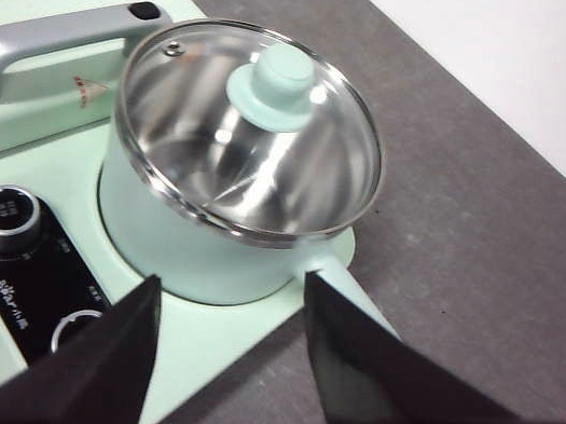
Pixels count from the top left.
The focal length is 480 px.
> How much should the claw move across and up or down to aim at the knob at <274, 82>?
Right 2.1 cm; up 2.7 cm
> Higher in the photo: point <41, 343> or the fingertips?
The fingertips
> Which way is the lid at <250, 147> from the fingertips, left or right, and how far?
Right 1.0 cm
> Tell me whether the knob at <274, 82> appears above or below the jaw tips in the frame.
Above
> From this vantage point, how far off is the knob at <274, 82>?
Approx. 24.2 cm
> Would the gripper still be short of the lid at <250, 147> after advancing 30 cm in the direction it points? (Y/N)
N
